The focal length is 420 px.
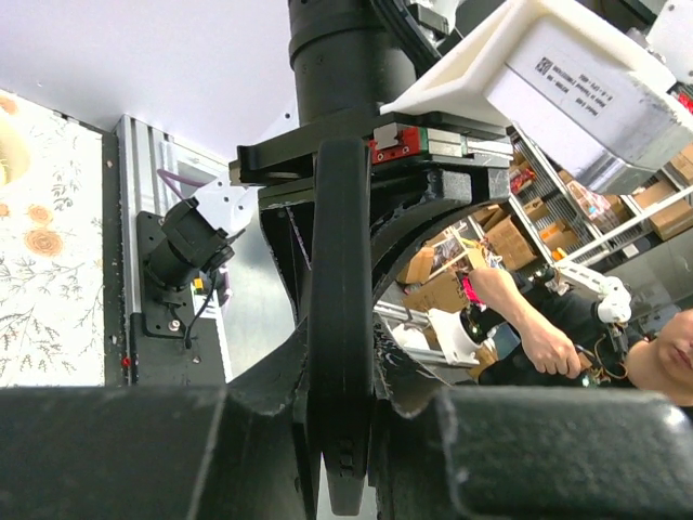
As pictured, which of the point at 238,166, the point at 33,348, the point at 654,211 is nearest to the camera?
the point at 238,166

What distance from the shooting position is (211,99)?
74.1 cm

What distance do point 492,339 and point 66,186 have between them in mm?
968

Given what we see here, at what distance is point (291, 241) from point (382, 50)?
0.090 meters

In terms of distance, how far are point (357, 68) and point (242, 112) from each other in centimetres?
69.4

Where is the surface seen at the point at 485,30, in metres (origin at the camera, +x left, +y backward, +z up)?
(-0.038, -0.115, 0.064)

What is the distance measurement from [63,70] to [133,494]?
78.0cm

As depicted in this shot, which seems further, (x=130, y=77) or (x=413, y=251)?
(x=130, y=77)

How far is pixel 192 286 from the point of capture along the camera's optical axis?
0.612 meters

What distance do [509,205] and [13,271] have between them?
4.056 m

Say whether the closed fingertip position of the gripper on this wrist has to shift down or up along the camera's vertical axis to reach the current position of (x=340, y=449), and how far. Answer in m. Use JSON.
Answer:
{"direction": "down", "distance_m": 0.017}

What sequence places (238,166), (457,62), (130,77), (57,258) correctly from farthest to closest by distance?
(130,77) → (57,258) → (238,166) → (457,62)

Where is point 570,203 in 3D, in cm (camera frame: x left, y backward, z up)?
(-193.2, -365.0, 52.9)

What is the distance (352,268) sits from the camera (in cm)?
8.2

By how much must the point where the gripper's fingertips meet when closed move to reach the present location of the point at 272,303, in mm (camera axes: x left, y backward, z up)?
(128, -577, -49)

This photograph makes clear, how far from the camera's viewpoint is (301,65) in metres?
0.164

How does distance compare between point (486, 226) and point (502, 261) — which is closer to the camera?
point (502, 261)

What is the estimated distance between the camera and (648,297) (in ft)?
11.693

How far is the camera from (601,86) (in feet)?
0.319

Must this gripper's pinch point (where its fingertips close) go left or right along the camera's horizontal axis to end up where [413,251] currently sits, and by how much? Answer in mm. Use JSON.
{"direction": "right", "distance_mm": 31}

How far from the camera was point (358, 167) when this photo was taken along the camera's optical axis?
0.089m

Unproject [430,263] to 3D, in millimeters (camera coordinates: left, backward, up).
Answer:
(-652, -3352, 1)

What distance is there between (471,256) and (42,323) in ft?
10.585

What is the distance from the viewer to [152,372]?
496 millimetres

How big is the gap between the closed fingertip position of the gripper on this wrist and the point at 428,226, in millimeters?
54

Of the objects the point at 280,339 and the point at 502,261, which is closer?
the point at 280,339

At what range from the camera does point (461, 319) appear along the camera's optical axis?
1092 mm
